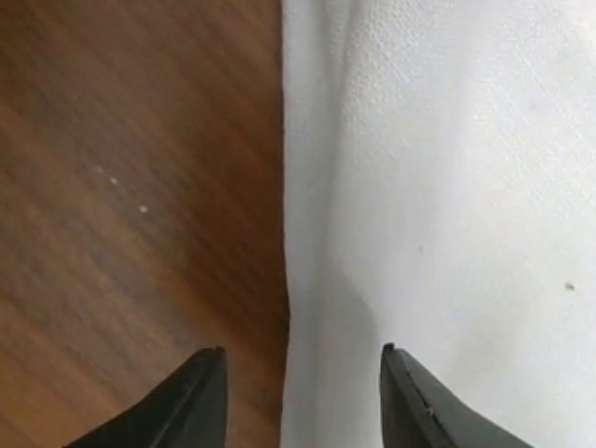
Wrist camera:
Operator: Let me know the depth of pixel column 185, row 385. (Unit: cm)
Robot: 11.7
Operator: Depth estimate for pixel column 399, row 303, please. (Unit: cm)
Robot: 18.7
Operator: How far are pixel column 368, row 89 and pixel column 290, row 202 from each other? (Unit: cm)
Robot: 3.4
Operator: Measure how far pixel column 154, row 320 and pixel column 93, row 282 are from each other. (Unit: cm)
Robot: 1.9
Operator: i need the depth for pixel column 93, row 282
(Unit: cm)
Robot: 18.6
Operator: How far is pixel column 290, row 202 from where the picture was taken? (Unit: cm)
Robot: 18.3
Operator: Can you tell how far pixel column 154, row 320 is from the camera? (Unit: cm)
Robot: 18.9
